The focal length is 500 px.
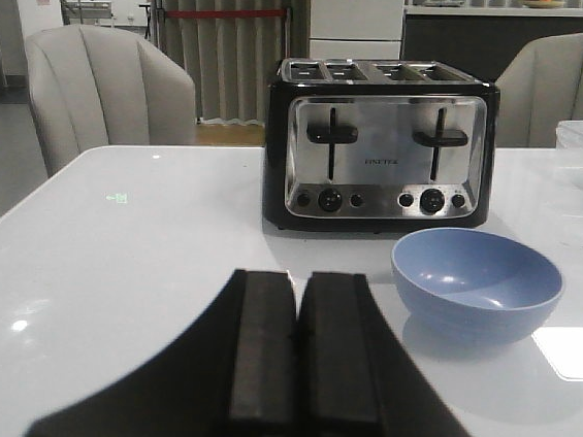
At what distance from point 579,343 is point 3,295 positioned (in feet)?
1.648

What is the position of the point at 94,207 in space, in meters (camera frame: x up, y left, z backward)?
(0.014, 0.255, -0.662)

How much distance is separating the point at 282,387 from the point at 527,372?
14.48 inches

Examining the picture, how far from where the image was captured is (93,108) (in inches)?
58.79

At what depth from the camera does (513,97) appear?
5.336 ft

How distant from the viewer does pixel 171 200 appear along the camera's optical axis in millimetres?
691

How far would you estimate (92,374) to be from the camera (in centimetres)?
38.1

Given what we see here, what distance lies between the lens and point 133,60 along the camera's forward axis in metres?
1.564

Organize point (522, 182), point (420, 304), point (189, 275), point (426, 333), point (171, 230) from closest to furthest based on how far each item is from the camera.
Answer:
point (420, 304) → point (426, 333) → point (189, 275) → point (171, 230) → point (522, 182)

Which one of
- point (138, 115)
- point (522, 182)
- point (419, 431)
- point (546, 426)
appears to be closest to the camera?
point (419, 431)

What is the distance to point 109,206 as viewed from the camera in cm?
66.6

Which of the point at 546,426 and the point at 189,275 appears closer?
the point at 546,426

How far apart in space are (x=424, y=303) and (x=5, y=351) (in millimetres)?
324

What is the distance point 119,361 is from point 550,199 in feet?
1.968

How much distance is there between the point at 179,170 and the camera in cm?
80.3

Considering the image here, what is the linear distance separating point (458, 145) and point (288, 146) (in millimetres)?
180

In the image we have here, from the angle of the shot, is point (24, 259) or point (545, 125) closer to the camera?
point (24, 259)

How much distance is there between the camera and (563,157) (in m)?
0.797

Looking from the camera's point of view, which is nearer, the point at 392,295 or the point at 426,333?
the point at 426,333

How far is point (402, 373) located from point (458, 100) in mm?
495

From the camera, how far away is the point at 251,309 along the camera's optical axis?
0.100 metres

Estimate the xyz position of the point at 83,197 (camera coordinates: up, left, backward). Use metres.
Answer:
(0.029, 0.282, -0.694)

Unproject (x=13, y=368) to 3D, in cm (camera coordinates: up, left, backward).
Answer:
(-11.0, 20.5, -38.7)
